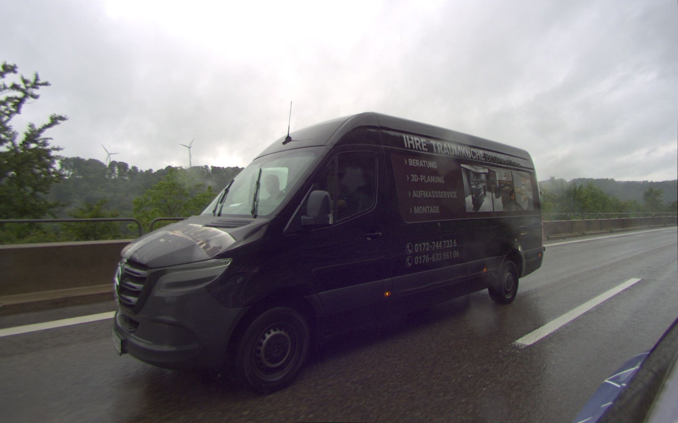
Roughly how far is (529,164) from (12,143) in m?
16.9

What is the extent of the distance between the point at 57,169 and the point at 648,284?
21626 mm

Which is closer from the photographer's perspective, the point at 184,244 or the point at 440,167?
the point at 184,244

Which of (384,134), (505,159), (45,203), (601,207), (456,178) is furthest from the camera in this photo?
(601,207)

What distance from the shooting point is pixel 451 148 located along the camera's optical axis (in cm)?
468

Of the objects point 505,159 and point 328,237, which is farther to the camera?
point 505,159

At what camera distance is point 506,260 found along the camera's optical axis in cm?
540

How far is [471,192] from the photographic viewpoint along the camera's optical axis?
490 cm

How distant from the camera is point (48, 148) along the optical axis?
1416cm

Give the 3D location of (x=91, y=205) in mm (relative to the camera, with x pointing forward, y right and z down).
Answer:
(12733, -8810, -57)

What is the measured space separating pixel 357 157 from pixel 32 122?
600 inches

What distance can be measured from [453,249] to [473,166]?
4.36 feet

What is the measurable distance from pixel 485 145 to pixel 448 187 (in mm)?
1327

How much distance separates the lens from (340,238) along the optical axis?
330 centimetres

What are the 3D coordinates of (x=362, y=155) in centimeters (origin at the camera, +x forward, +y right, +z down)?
(358, 28, -51)

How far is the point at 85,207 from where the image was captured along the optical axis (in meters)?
12.7

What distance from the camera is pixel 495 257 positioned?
5223 millimetres

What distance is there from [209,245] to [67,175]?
17997mm

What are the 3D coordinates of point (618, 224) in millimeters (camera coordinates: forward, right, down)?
(25367, 20577, 1158)

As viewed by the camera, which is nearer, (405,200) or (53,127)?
(405,200)

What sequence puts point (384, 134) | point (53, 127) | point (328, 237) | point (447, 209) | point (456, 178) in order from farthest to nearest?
point (53, 127) → point (456, 178) → point (447, 209) → point (384, 134) → point (328, 237)

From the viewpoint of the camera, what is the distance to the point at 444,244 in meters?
4.40

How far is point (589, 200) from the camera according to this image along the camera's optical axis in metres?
40.3
